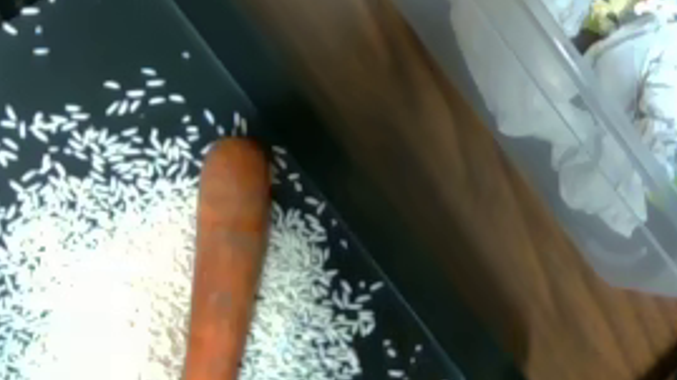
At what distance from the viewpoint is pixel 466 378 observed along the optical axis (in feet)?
1.20

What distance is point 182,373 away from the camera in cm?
31.7

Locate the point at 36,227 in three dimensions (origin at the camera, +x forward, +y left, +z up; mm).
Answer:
(312, 118, -15)

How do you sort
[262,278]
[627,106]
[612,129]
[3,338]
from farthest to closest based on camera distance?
[627,106] > [262,278] > [3,338] > [612,129]

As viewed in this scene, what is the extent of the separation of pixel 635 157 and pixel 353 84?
0.12 metres

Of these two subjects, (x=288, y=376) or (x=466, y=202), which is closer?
(x=288, y=376)

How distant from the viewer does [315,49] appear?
353mm

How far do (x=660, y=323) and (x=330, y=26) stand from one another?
20.8 centimetres

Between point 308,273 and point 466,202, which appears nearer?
point 308,273

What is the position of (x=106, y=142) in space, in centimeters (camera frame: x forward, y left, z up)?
(32.1, 9.3, 1.9)

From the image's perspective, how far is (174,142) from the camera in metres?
0.33

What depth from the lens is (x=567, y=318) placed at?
0.39 metres

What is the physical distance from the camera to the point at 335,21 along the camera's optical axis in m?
0.36

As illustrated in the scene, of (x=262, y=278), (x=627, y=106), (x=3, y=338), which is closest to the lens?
(x=3, y=338)

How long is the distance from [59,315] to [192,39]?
12.3 cm

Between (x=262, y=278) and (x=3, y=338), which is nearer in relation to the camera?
(x=3, y=338)

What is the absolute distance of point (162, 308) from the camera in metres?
0.33

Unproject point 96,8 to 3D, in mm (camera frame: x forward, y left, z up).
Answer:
(321, 99, 74)

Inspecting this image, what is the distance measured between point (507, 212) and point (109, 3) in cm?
19.7

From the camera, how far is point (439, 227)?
368 millimetres

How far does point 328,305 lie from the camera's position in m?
0.35

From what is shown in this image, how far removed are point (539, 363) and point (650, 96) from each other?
0.417 ft

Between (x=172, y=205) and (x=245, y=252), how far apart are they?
0.04m
